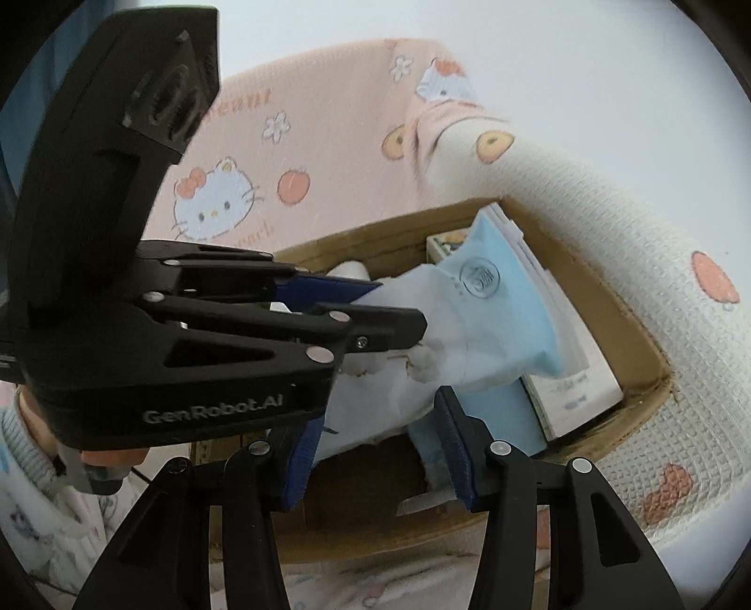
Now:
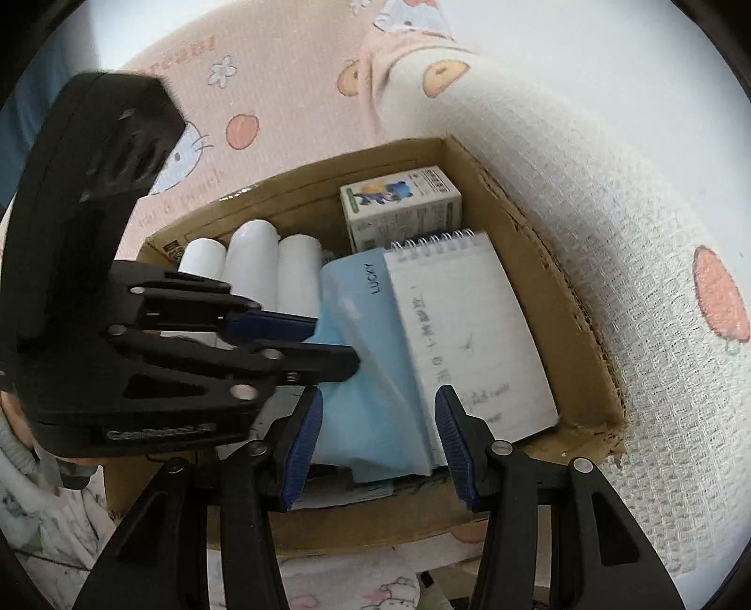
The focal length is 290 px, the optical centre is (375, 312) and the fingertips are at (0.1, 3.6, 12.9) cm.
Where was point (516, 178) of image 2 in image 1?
[568, 226]
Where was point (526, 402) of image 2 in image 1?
[598, 386]
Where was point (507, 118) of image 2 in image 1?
[557, 181]
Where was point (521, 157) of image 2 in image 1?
[571, 210]
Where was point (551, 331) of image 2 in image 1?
[607, 330]
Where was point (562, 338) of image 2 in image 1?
[616, 333]
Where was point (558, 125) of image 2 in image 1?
[594, 185]
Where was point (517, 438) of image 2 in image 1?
[593, 415]
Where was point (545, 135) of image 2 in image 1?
[586, 193]
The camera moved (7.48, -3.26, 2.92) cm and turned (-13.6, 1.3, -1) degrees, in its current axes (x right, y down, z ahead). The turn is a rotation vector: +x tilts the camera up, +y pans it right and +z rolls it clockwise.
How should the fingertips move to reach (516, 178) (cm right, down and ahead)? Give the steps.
Match in image 1: (568, 226)
Lens distortion: too large to triangulate
Depth ~ 15.7 cm
Right of the camera ~ 9.1 cm
Down from the camera ~ -8.7 cm
Offset = (right, down, depth) - fingertips = (9.1, -8.7, 15.7) - (0.1, 3.6, 12.9) = (9.0, -12.3, 2.8) cm
Is that point where the fingertips would close? no
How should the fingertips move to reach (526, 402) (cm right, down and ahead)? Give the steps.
Match in image 1: (598, 386)
Lens distortion: too large to triangulate
Depth ~ 13.9 cm
Right of the camera ~ 8.3 cm
Down from the camera ~ 5.0 cm
Offset = (right, down, depth) - fingertips = (8.3, 5.0, 13.9) - (0.1, 3.6, 12.9) = (8.2, 1.4, 1.0) cm
Is that point where the fingertips would close? no
